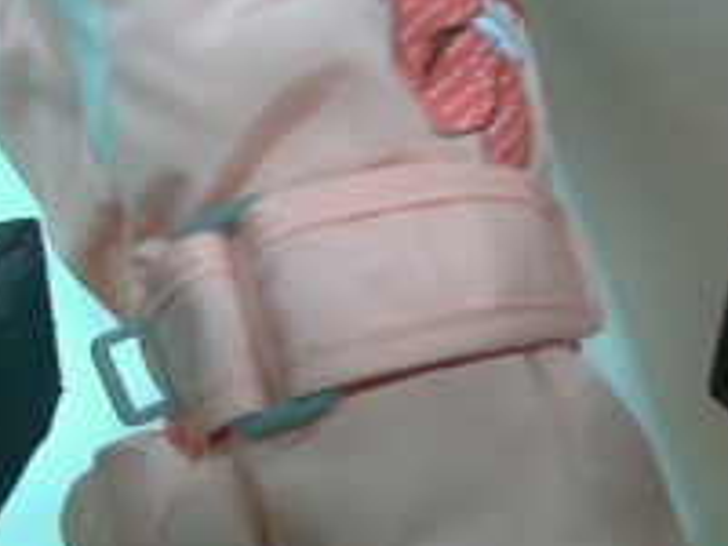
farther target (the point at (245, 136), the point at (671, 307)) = point at (671, 307)
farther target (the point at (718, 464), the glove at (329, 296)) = point at (718, 464)
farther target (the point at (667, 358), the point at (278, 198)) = point at (667, 358)
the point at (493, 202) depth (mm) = 96
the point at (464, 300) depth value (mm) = 91
